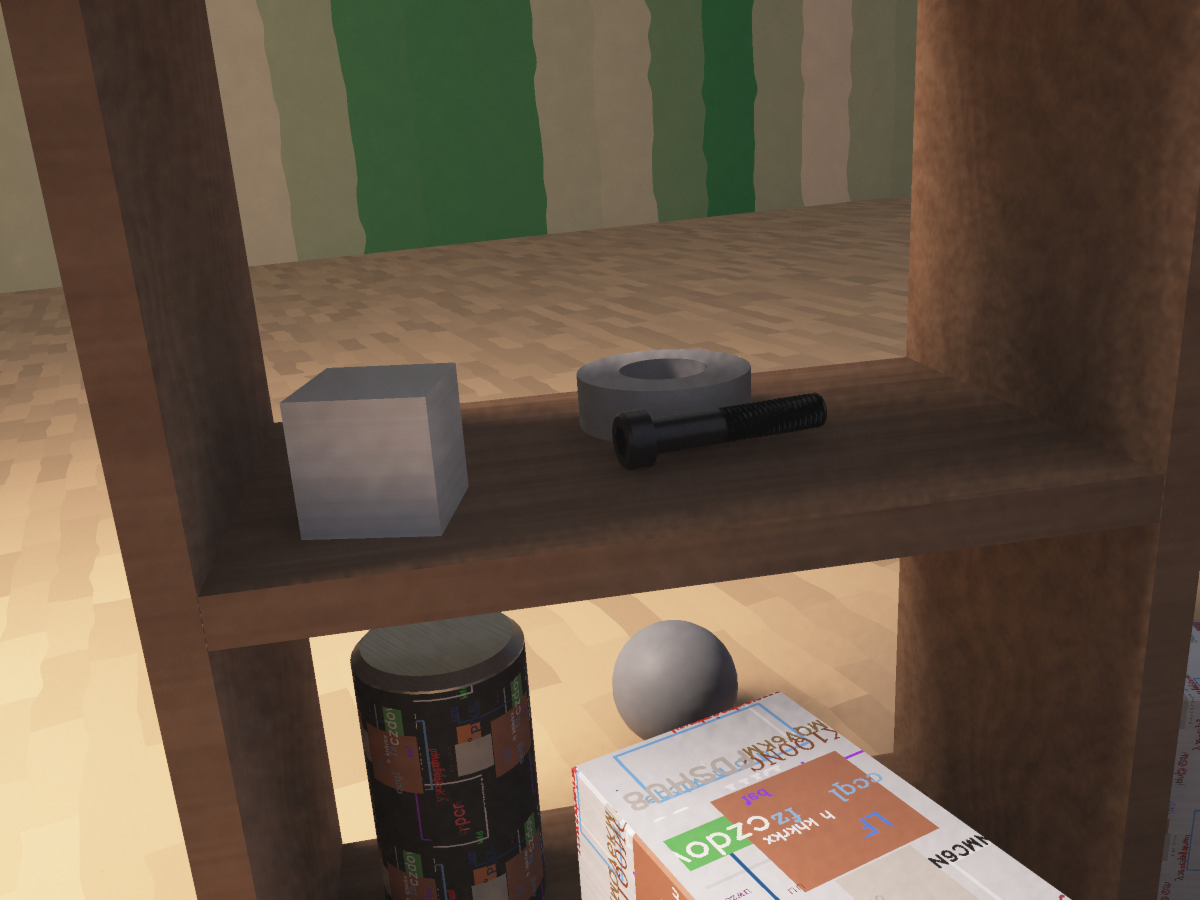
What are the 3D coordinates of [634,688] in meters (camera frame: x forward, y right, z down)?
(0.523, 0.017, 0.121)

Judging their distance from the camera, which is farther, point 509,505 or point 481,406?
point 481,406

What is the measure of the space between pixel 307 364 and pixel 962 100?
1273 mm

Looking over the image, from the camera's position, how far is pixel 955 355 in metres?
0.41

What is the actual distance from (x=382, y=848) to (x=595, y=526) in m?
0.20

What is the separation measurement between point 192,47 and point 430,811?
274mm

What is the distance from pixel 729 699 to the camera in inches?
20.82

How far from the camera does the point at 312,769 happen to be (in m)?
0.41

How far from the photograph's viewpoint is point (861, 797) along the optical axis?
0.23 meters

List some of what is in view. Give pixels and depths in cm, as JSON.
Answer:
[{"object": "block", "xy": [376, 451], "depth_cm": 27.8}, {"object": "can", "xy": [451, 759], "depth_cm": 37.3}]

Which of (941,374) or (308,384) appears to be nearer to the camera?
(308,384)

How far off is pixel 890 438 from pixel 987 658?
0.403 ft

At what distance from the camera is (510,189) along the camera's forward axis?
2.96m

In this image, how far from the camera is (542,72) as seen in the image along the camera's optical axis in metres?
2.92

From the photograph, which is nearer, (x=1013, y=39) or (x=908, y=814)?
(x=908, y=814)

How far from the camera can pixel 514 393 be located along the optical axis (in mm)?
1287

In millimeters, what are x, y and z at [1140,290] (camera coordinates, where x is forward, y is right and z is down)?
(298, 156, -46)

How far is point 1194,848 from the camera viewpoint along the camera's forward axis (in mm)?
416
